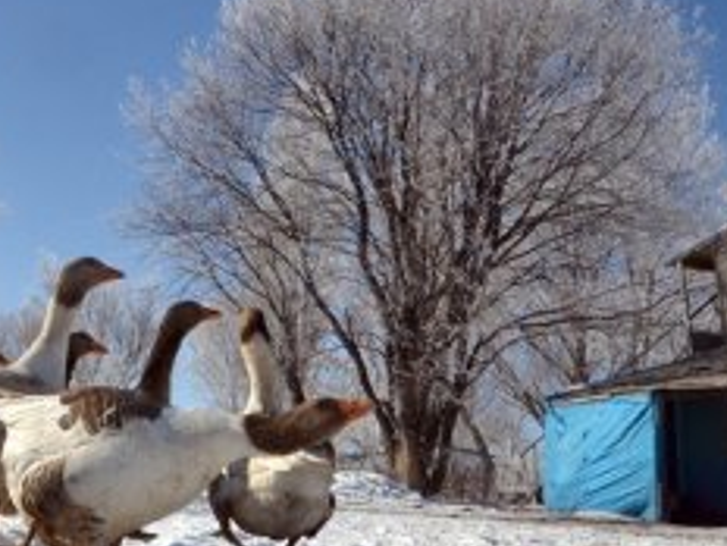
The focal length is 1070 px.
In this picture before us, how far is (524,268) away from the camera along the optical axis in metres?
25.9

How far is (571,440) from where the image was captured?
2386 cm

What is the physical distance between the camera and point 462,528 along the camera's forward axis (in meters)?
11.3

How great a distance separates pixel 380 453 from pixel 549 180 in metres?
14.1

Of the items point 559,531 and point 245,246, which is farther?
point 245,246

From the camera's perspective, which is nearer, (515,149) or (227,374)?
(515,149)

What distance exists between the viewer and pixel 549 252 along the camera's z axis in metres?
26.1

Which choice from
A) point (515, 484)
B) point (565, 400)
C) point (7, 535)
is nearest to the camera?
point (7, 535)

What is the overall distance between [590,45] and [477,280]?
6.16m

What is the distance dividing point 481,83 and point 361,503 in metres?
11.8

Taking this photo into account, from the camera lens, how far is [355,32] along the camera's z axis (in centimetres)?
2592

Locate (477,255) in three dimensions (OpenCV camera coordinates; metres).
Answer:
(2.47, -0.43, 25.45)

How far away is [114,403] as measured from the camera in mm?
4910

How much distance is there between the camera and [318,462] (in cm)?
623

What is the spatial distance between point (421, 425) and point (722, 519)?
6.19 metres

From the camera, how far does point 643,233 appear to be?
26781 mm

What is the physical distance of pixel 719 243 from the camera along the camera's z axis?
27422 mm

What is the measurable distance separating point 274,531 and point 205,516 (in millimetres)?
3829

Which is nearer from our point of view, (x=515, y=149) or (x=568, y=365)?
(x=515, y=149)

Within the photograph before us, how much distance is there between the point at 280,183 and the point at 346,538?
1949 cm

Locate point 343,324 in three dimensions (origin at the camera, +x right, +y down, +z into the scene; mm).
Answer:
(-609, 1238, 26617)

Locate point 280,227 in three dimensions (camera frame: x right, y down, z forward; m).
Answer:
(-2.13, -1.14, 26.53)

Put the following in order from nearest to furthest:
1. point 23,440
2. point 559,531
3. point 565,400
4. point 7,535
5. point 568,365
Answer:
point 23,440 → point 7,535 → point 559,531 → point 565,400 → point 568,365
